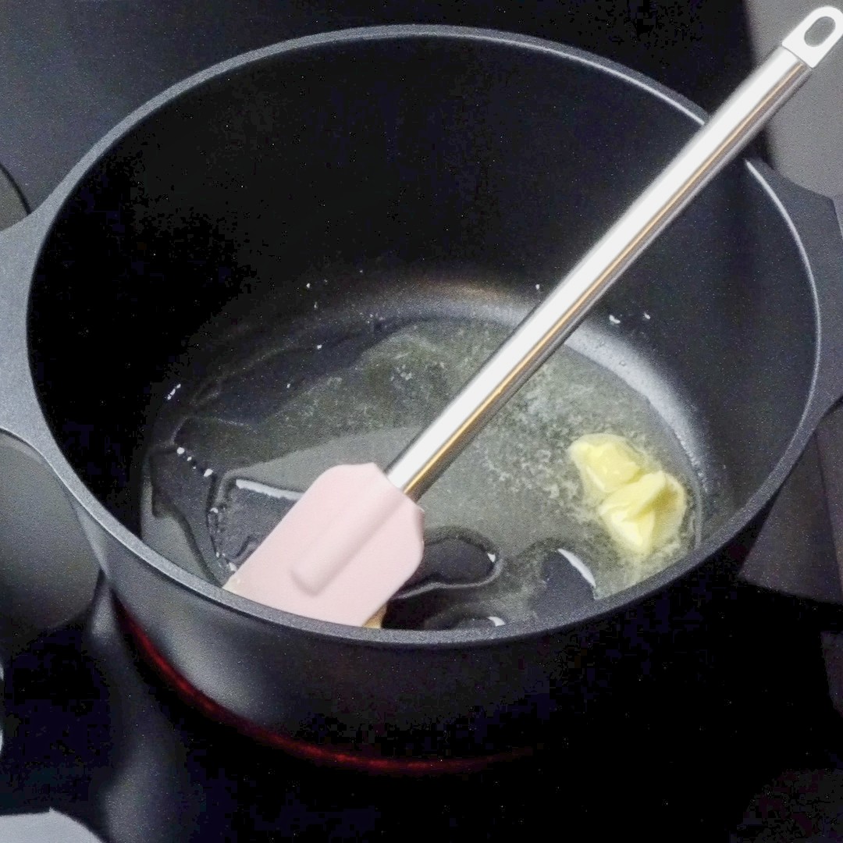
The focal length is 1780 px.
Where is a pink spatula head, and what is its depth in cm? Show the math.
Position in the image: (337, 549)
Edge pixels: (253, 599), (414, 503)
Apparent span = sqrt((414 - 253)**2 + (599 - 503)**2) = 187 px
Real span ~ 5.5 cm
Depth = focal length * real span / apparent span = 1780 * 5.5 / 187 = 52.4 cm
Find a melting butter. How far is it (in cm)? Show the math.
Position in the image: (629, 494)
Edge pixels: (583, 436), (670, 543)
Apparent span = sqrt((670 - 583)**2 + (543 - 436)**2) = 138 px
Real span ~ 4.4 cm
Depth = focal length * real span / apparent span = 1780 * 4.4 / 138 = 56.8 cm
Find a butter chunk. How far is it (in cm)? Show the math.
Position in the image: (645, 513)
Edge pixels: (611, 536), (682, 486)
Apparent span = sqrt((682 - 611)**2 + (536 - 486)**2) = 87 px
Real span ~ 2.7 cm
Depth = focal length * real span / apparent span = 1780 * 2.7 / 87 = 55.2 cm
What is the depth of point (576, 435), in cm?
59.8
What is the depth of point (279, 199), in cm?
61.4
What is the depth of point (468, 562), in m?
0.56
